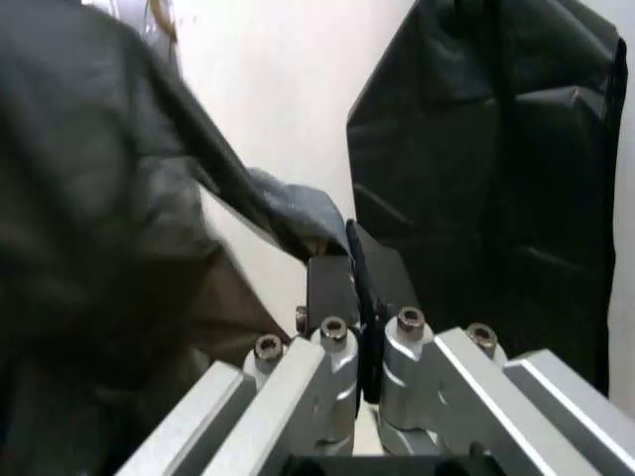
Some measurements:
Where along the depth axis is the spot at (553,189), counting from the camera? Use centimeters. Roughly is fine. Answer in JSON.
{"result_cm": 30}

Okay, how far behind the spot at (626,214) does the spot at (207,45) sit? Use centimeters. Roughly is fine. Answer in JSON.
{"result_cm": 47}

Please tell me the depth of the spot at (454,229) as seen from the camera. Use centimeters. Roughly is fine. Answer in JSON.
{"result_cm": 41}

